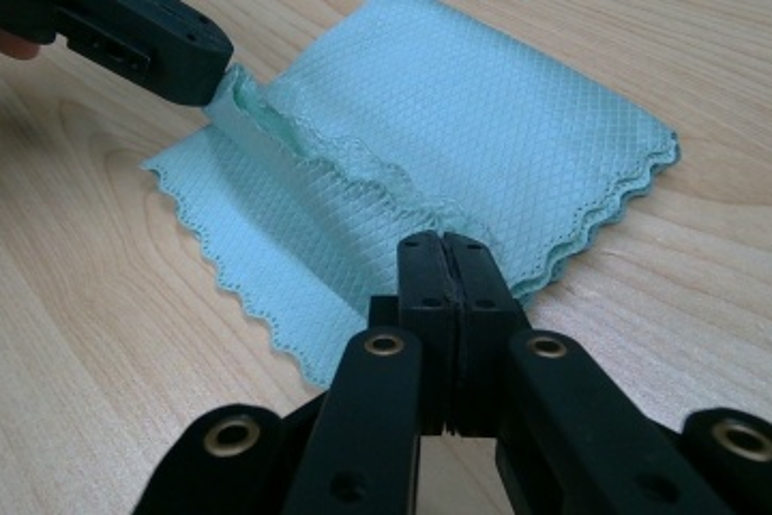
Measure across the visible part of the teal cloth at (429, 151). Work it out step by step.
Physical size ≈ 12.3 cm
Opposite edges: (220, 281), (567, 67)
Size in pixels = sqrt((567 - 220)^2 + (281 - 67)^2) = 408 px
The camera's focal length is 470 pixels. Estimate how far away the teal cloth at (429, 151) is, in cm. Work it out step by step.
Distance = focal length * physical size / size in pixels = 470 * 12.3 / 408 = 14.2 cm
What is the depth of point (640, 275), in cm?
12.5
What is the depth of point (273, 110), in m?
0.13
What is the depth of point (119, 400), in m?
0.12
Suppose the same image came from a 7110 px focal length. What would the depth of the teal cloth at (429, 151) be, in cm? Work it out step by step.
Distance = focal length * physical size / size in pixels = 7110 * 12.3 / 408 = 214.3 cm
